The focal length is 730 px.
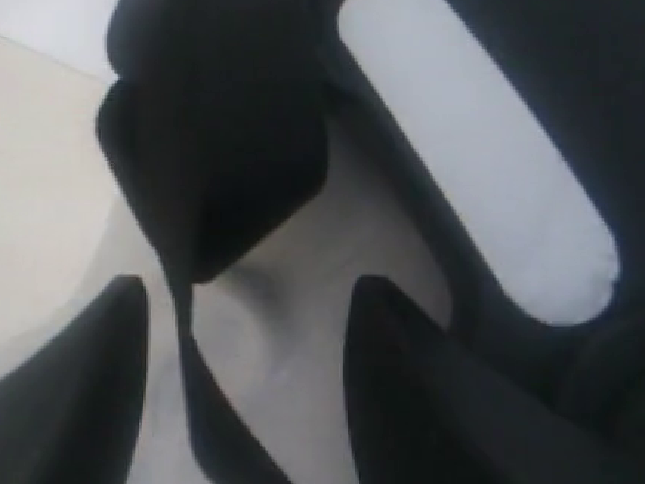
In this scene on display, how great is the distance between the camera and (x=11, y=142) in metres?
0.616

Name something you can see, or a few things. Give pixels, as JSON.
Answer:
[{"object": "thin strap", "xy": [197, 413]}]

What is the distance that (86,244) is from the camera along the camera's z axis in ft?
1.965

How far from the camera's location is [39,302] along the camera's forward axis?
52.1 centimetres

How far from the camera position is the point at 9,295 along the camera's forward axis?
0.506 metres

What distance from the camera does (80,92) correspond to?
728 millimetres

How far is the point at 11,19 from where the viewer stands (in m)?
0.665
